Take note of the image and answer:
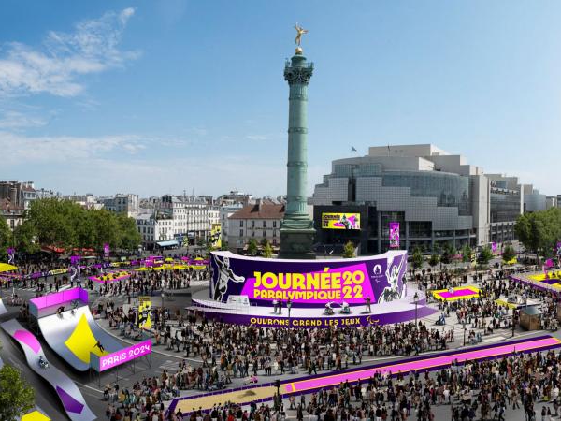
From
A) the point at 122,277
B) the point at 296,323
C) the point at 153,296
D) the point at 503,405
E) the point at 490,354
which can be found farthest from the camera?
the point at 122,277

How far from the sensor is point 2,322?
105 feet

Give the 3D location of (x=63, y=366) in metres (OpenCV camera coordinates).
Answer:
(-12.89, 9.27, 30.34)

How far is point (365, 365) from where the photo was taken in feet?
105

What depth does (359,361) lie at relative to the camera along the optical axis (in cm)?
3265

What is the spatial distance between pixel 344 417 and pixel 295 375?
24.8 ft

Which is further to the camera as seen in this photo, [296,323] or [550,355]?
[296,323]

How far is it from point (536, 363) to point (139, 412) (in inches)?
895

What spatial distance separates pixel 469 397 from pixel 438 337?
10.2 meters

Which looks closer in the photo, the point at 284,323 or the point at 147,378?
the point at 147,378

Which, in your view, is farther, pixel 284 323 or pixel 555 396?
pixel 284 323

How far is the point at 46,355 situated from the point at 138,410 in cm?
850

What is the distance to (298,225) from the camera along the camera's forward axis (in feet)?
198

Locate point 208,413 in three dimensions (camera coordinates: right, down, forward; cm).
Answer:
(-341, 976, 2403)

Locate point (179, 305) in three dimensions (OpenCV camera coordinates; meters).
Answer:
(-9.75, 9.26, 49.03)

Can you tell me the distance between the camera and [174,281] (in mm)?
61240

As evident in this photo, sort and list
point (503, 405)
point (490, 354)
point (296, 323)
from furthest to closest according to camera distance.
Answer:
1. point (296, 323)
2. point (490, 354)
3. point (503, 405)

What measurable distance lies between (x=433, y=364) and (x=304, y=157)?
3538 cm

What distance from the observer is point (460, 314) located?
139 feet

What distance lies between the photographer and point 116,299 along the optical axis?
52.9 metres

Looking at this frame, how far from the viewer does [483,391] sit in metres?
25.1

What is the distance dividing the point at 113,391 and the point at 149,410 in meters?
4.31

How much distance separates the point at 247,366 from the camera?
1239 inches
